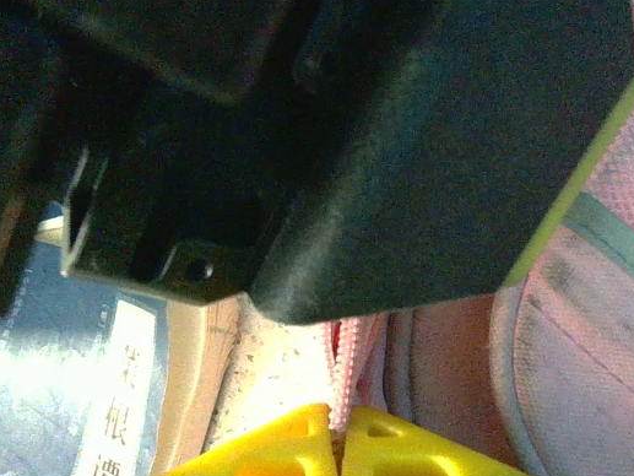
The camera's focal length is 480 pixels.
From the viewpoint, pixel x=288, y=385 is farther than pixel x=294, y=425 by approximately 0.114 metres.
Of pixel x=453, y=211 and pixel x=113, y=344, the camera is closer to pixel x=453, y=211.
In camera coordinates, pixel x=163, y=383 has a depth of 0.176 metres.
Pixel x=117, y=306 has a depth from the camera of 0.203 metres.
